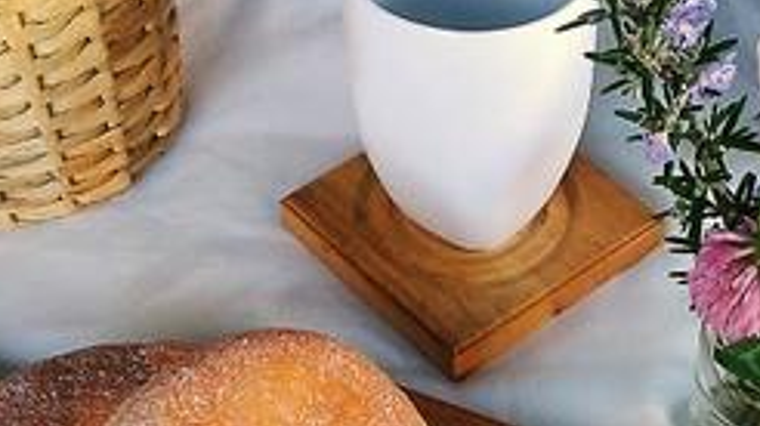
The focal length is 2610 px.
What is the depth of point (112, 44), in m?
0.718
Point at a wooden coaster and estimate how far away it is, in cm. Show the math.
Pixel: (464, 279)
Edge pixels: (288, 229), (650, 251)
Span in the image = sqrt((650 - 288)^2 + (251 - 229)^2) = 363 px
Physical span: about 10.2 cm
Distance from the camera = focal length * physical span / span in the image = 2610 * 10.2 / 363 = 73.3 cm
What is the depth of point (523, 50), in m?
0.668
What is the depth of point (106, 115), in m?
0.731
